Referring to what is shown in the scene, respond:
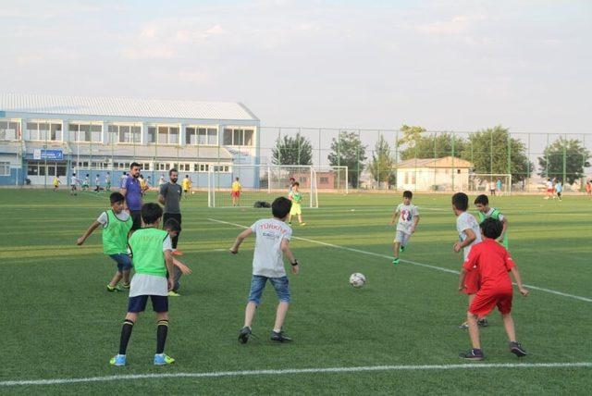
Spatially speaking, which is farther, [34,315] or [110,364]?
[34,315]

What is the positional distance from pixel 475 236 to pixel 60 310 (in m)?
5.44

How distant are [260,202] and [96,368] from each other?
38531 millimetres

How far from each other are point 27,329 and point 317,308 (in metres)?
3.83

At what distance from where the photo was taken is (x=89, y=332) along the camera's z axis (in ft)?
29.6

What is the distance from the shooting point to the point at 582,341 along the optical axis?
28.9ft

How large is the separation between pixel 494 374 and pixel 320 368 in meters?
1.58

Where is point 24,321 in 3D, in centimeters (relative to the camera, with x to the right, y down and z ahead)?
(-324, 148, 962)

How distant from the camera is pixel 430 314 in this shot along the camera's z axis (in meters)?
10.5

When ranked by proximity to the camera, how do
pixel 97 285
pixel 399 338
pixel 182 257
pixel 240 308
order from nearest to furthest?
pixel 399 338 → pixel 240 308 → pixel 97 285 → pixel 182 257

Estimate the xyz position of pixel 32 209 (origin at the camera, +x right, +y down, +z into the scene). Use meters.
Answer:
(-12.52, 0.55, 38.31)

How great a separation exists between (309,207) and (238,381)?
3839 centimetres

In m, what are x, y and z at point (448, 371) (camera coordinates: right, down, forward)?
(1.39, 1.59, 7.38)

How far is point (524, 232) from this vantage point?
26.5 metres

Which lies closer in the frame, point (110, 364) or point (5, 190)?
point (110, 364)

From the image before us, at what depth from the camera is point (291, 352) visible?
8164 mm

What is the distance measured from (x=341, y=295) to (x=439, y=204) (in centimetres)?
4217

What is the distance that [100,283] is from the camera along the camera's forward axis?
13.2 m

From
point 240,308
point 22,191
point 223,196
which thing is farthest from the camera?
point 22,191

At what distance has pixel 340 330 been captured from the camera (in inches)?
368

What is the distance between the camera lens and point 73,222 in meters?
29.5

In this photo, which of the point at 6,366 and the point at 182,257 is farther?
the point at 182,257

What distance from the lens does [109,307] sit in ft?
35.4
